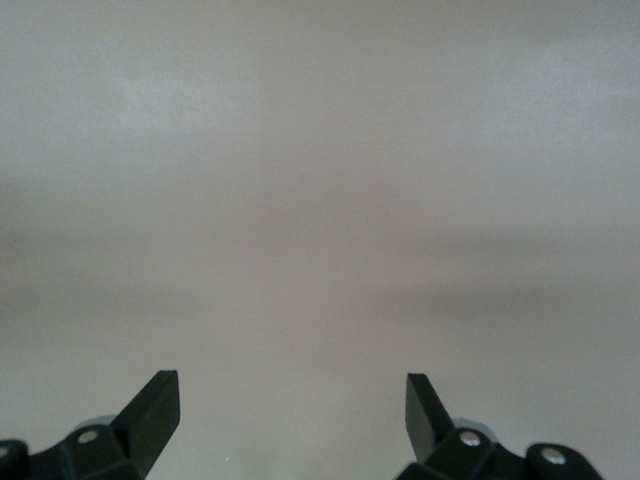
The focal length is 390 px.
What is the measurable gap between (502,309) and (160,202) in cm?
50.3

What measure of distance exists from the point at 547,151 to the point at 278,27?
1.251 ft

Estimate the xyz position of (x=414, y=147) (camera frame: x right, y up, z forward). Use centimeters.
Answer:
(12.0, 12.3, 50.7)

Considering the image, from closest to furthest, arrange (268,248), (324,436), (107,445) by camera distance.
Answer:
(107,445)
(268,248)
(324,436)

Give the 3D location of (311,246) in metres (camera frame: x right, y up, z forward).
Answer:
(-0.015, -0.007, 0.537)

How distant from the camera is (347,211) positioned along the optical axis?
1.726 ft

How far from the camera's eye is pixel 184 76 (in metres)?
0.49

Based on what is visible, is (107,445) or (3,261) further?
(3,261)

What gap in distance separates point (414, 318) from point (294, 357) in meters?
0.18

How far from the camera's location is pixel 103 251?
54.1 cm

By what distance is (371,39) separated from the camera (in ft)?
1.57

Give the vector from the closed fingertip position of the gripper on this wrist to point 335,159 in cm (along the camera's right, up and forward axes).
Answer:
(2.8, 16.8, 34.8)

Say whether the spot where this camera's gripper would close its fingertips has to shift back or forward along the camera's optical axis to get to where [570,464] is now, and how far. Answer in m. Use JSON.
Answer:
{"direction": "back", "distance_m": 0.072}

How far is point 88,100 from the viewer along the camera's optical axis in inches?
19.61

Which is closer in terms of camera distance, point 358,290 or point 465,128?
point 465,128

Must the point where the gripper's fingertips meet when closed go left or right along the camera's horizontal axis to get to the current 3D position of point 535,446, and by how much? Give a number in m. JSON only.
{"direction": "right", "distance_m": 0.066}

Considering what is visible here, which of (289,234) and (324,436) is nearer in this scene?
(289,234)

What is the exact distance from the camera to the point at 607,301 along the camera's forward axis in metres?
0.55

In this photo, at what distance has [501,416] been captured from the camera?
590 millimetres

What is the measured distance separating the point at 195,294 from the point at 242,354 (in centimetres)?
11.3

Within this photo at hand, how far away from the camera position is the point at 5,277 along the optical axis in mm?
550

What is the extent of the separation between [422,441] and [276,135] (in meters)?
0.44

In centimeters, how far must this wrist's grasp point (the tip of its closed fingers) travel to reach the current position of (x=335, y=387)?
45.0

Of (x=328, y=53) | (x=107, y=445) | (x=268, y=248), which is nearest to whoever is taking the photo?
(x=107, y=445)

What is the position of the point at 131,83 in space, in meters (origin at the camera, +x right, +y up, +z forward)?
(-0.245, 0.203, 0.493)

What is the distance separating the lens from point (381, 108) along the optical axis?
49.7 centimetres

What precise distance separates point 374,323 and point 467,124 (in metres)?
0.30
